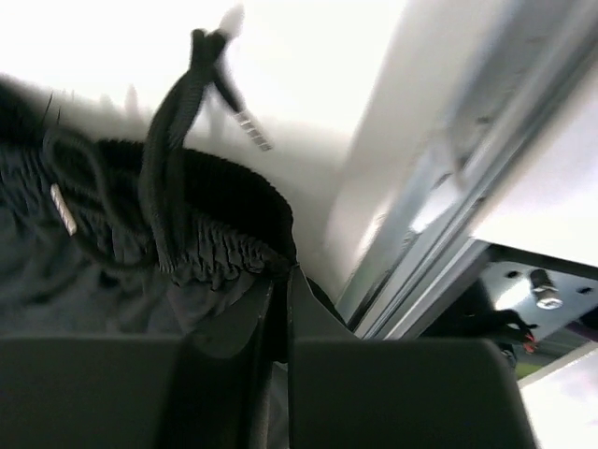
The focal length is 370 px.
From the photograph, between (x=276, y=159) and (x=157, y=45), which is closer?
(x=157, y=45)

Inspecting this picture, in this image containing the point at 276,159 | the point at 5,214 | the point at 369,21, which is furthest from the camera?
the point at 5,214

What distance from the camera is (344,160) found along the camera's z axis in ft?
0.508

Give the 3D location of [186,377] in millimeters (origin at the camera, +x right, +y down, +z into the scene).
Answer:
(-11, 14, 35)

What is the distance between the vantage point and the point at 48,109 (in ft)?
0.493

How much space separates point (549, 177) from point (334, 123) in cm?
8.9

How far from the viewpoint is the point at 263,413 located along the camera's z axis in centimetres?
7.5

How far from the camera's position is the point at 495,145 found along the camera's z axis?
0.491ft

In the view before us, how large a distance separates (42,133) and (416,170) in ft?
0.536

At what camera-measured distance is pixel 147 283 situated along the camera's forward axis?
20.5cm

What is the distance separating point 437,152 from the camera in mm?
152

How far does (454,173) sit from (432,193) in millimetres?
14

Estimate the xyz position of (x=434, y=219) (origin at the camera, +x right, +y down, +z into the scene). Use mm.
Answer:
(68, -5, 185)

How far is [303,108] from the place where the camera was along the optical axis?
0.140 m

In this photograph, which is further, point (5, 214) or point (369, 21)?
point (5, 214)

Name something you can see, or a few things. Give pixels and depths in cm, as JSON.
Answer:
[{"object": "waist drawstring", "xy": [177, 141], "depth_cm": 14.2}, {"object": "elastic waistband", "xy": [224, 248], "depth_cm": 16.9}]

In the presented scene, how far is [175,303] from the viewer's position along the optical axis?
0.206m

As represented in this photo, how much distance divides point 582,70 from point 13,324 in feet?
0.976
